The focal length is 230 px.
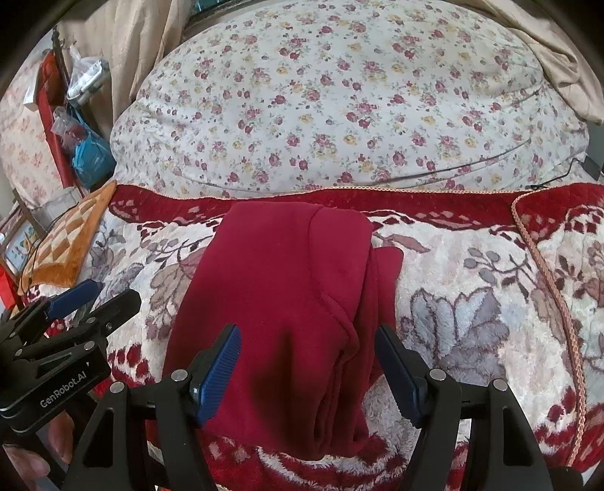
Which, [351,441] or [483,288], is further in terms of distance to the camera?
[483,288]

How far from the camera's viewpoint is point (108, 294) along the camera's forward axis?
0.328 metres

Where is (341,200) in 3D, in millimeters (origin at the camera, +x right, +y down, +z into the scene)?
(71, -129, 428)

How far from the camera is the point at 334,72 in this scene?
36.4 cm

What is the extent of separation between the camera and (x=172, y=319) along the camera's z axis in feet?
0.846

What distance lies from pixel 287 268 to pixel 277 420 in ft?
0.404

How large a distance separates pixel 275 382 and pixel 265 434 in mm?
37

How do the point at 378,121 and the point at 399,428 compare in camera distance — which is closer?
the point at 399,428

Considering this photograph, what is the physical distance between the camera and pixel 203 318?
192 millimetres

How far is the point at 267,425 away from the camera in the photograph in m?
0.123

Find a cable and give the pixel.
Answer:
(560,177)

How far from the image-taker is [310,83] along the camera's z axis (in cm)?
38.7

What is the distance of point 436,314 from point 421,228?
0.523 ft

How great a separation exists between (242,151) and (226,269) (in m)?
0.376

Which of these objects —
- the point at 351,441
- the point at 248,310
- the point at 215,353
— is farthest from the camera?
the point at 248,310

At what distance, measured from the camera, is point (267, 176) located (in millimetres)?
483

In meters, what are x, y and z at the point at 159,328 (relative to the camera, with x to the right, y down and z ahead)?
(-0.186, 0.078, 0.250)

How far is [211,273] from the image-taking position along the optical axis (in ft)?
0.733
